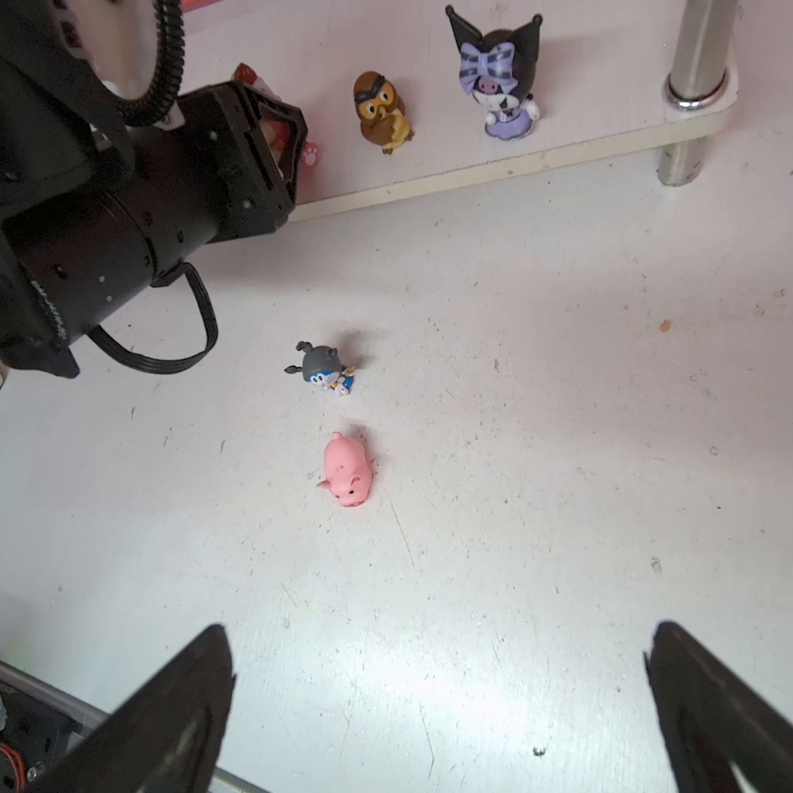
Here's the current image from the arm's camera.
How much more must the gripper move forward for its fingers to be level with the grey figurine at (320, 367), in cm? 23.8 centimeters
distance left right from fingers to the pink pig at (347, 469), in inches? left: 2.6 inches
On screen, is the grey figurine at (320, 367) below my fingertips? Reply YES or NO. NO
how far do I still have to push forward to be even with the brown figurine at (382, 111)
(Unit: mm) 263 millimeters
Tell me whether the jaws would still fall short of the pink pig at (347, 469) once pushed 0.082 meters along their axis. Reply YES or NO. YES
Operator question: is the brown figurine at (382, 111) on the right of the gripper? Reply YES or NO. NO
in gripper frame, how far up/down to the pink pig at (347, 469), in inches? down: 3.8 inches
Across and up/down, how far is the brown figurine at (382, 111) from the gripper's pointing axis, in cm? left: 3.7 centimeters / up: 11.2 centimeters
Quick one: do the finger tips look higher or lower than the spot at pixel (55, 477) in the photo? lower
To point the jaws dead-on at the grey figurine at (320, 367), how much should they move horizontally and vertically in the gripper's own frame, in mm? left: 88 millimeters / down: 41 millimeters
